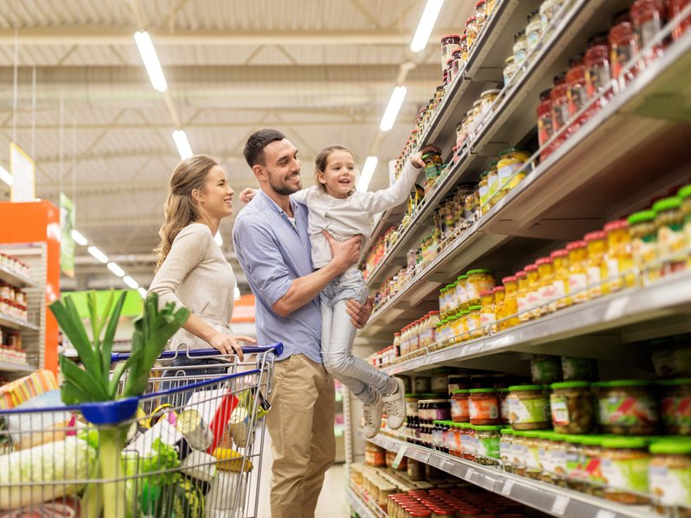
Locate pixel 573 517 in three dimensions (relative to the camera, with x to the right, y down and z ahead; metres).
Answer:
(0.49, 0.55, 1.56)

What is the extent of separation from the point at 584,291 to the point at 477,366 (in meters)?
1.42

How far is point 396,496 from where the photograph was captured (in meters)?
3.64

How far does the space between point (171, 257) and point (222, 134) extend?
37.1 feet

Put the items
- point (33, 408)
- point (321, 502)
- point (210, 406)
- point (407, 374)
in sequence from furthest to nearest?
point (321, 502) → point (407, 374) → point (210, 406) → point (33, 408)

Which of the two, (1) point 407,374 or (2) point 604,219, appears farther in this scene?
(1) point 407,374

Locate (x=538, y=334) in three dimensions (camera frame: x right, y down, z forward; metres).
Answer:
(0.47, 0.18, 1.75)

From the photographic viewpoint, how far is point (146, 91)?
1016 centimetres

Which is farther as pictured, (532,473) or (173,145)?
(173,145)

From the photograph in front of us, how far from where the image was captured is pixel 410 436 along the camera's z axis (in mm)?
3834

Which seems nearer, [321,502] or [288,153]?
[288,153]

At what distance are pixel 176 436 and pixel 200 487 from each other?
18 cm

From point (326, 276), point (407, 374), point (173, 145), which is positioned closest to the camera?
point (326, 276)

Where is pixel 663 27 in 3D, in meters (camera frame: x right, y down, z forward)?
(0.63, -0.46, 1.44)

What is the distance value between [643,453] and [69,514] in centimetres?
124

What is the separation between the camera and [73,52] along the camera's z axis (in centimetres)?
1061

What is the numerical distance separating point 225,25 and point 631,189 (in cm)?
846

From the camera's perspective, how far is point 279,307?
2.94 m

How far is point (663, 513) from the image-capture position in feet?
4.42

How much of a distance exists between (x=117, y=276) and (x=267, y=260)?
835 inches

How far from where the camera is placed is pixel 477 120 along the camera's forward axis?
2577 mm

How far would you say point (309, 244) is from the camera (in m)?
3.32

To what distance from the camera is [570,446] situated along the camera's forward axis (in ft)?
5.73
